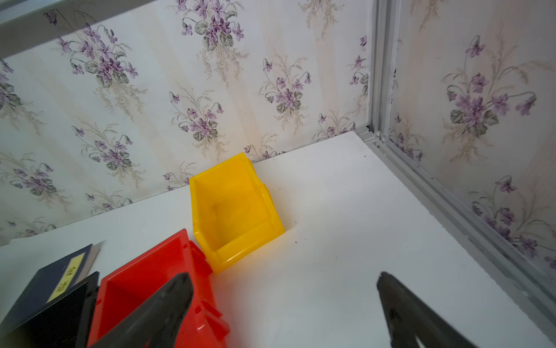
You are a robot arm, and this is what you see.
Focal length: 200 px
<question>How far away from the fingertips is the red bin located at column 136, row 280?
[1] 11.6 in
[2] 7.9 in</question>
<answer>[1] 11.6 in</answer>
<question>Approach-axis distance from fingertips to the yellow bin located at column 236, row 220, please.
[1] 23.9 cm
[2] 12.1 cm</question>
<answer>[1] 23.9 cm</answer>
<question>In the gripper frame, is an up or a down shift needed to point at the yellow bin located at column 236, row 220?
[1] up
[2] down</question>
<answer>[2] down</answer>
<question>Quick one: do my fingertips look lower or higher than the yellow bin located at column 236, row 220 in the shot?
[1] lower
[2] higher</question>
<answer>[1] lower</answer>
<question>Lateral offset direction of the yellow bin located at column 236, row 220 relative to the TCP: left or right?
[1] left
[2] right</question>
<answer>[1] left</answer>
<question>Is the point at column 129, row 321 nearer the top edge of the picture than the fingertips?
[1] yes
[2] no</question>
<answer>[2] no</answer>
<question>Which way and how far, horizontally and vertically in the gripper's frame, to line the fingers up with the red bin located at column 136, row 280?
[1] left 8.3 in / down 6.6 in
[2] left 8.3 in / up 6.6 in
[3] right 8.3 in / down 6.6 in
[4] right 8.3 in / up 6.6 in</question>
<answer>[1] left 8.3 in / down 6.6 in</answer>
